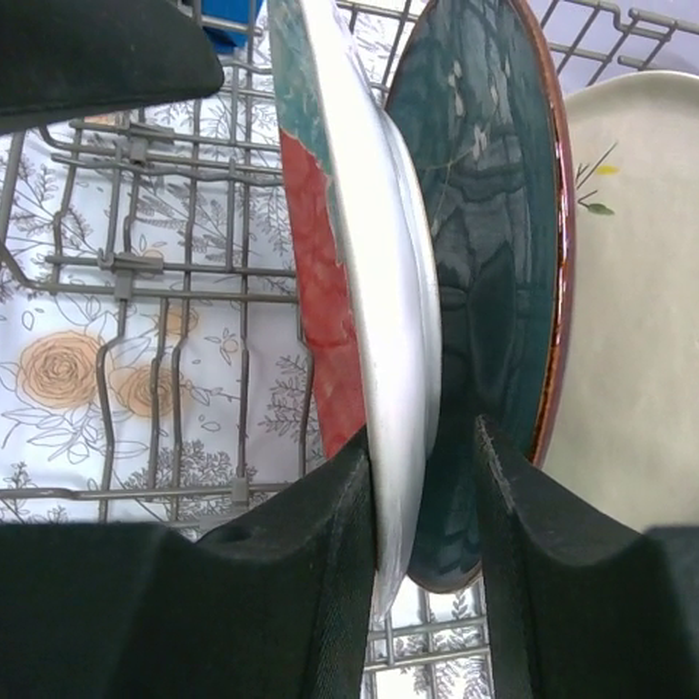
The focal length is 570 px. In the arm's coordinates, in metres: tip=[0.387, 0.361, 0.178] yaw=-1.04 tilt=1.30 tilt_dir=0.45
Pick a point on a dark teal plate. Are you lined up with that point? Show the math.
Dark teal plate: at (497, 299)
Where the gripper would land if it went straight down: (343, 514)
Error right in the picture ≈ 0.015 m
Error up in the picture ≈ 0.033 m
Picture right, in the arm's axes = (cos(yaw), sin(yaw)) = (cos(-1.04), sin(-1.04)) = (0.506, -0.862)
Picture up, in the arm's axes = (-sin(yaw), cos(yaw)) = (0.862, 0.506)
Move = error right × picture right + error up × picture up = 0.015 × (0.506, -0.862) + 0.033 × (0.862, 0.506) = (0.036, 0.004) m
New position = tip + move = (0.387, 0.361) + (0.036, 0.004) = (0.423, 0.365) m
Length of the move = √(0.036² + 0.004²) = 0.036 m
Lined up (within 0.02 m)? 0.036 ≥ 0.02, so no
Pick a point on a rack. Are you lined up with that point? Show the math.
Rack: at (131, 232)
Where the gripper would land if it went straight down: (343, 514)
Error right in the picture ≈ -0.125 m
Error up in the picture ≈ 0.139 m
Picture right, in the arm's axes = (cos(yaw), sin(yaw)) = (cos(-1.04), sin(-1.04)) = (0.506, -0.862)
Picture up, in the arm's axes = (-sin(yaw), cos(yaw)) = (0.862, 0.506)
Move = error right × picture right + error up × picture up = -0.125 × (0.506, -0.862) + 0.139 × (0.862, 0.506) = (0.057, 0.178) m
New position = tip + move = (0.387, 0.361) + (0.057, 0.178) = (0.444, 0.539) m
Length of the move = √(0.057² + 0.178²) = 0.187 m
Lined up (within 0.02 m)? 0.187 ≥ 0.02, so no
